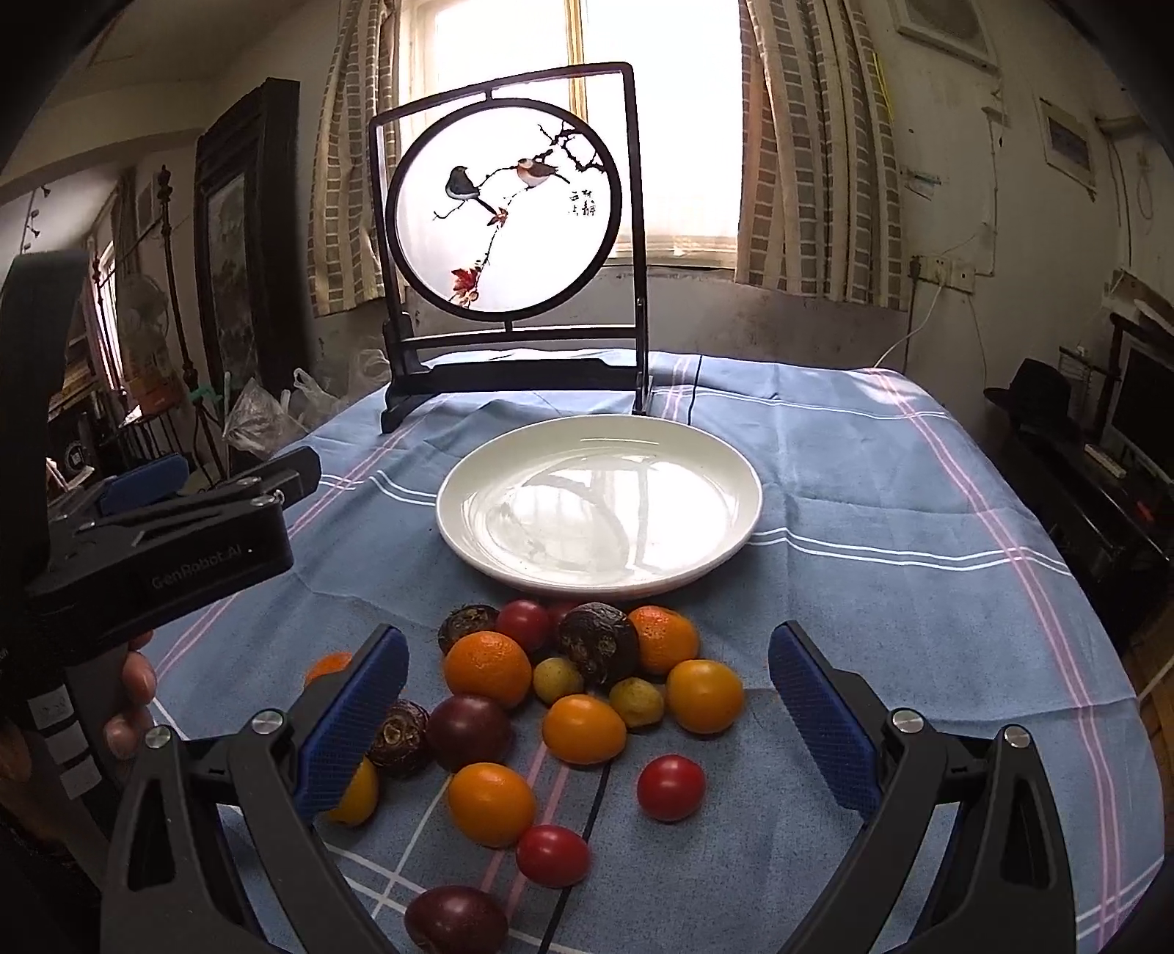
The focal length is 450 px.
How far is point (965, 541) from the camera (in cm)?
29.0
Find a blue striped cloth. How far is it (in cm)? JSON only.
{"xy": [890, 541], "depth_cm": 31.2}
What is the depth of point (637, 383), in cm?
50.8
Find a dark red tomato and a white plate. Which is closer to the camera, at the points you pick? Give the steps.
Dark red tomato: pixel (670, 787), depth ~ 15.7 cm
White plate: pixel (593, 505), depth ~ 37.6 cm
Comparison: 15.7 < 37.6
Answer: dark red tomato
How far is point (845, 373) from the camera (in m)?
0.65
